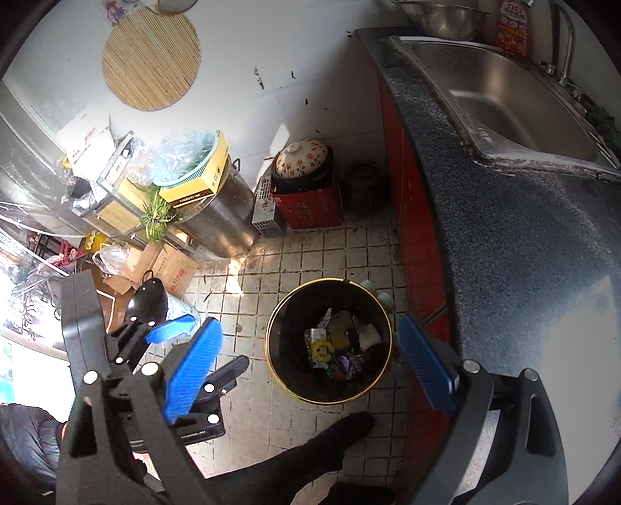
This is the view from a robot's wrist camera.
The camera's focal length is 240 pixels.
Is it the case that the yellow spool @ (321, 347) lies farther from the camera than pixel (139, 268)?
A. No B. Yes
A. No
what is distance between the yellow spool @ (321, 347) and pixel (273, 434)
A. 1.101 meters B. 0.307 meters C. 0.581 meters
C. 0.581 meters
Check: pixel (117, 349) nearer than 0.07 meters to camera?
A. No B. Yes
A. No
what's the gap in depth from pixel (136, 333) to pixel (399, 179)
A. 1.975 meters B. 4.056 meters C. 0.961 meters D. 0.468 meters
D. 0.468 meters
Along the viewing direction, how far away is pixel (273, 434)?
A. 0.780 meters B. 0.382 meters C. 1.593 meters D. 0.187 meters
A. 0.780 meters
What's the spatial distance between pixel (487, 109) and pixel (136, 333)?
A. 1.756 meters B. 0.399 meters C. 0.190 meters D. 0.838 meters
D. 0.838 meters
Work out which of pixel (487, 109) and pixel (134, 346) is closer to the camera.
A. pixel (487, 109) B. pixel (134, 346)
B. pixel (134, 346)
